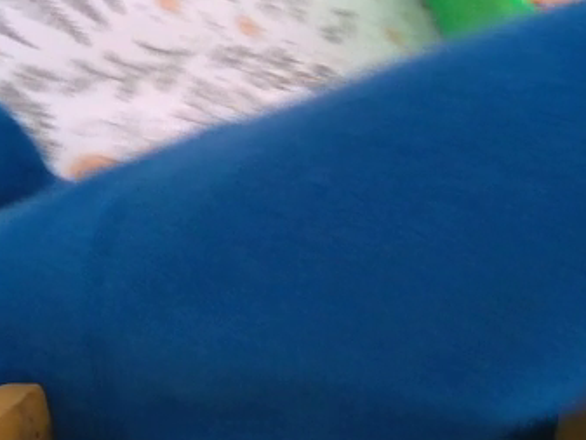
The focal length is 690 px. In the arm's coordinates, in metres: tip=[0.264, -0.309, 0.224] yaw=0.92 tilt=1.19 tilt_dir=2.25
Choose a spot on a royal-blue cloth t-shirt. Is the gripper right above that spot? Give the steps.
Royal-blue cloth t-shirt: pixel (402, 265)
Spot straight below the gripper: (303, 415)
Gap right in the picture ≈ -0.007 m, ignoring height (the point only appears right of the landing spot because of the viewpoint)
Gap up in the picture ≈ 0.005 m
Picture right, in the arm's axes = (cos(yaw), sin(yaw)) = (cos(0.92), sin(0.92)) = (0.606, 0.796)
Picture up, in the arm's axes = (-sin(yaw), cos(yaw)) = (-0.796, 0.606)
Move = gap right * picture right + gap up * picture up = -0.007 * (0.606, 0.796) + 0.005 * (-0.796, 0.606) = (-0.008, -0.003) m
Target = tip + move = (0.264, -0.309) + (-0.008, -0.003) = (0.256, -0.312) m
Length of the move = sqrt((-0.008)^2 + (-0.003)^2) = 0.009 m
Lined up (within 0.02 m)? 0.009 < 0.02, so yes
